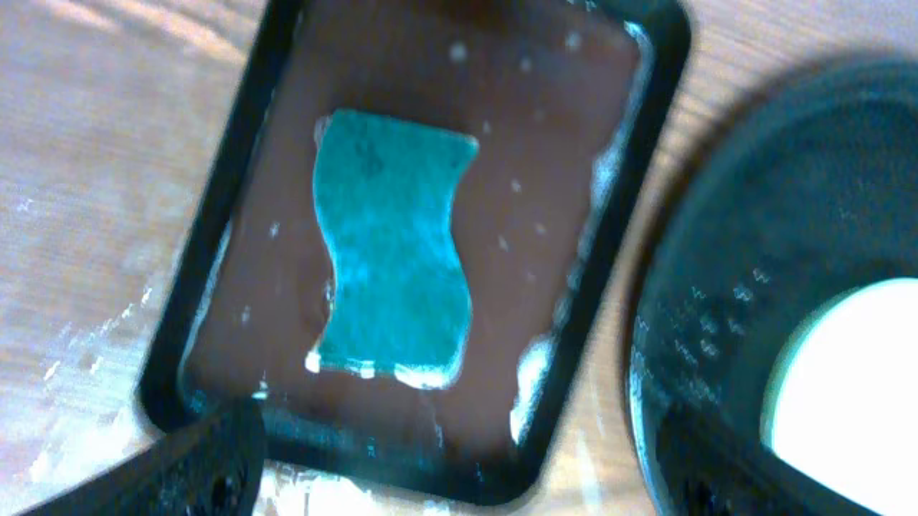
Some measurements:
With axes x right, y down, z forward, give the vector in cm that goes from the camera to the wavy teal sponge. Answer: -3.1, -4.4, 21.3
